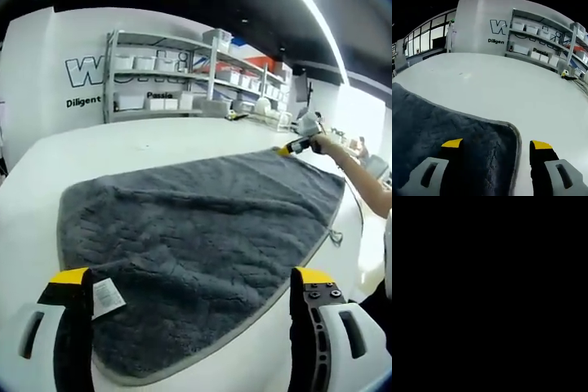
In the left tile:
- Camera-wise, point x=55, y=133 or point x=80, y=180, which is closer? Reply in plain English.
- point x=80, y=180
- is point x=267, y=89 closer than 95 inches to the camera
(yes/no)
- No.
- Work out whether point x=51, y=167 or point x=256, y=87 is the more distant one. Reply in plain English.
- point x=256, y=87
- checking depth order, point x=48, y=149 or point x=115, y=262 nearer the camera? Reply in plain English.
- Point x=115, y=262 sits closer.
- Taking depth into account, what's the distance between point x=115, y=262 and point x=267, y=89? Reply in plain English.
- Best guess: 174 inches.
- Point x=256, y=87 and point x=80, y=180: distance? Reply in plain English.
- Just about 155 inches.
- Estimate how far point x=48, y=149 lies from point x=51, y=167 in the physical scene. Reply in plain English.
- That's roughly 10 inches.
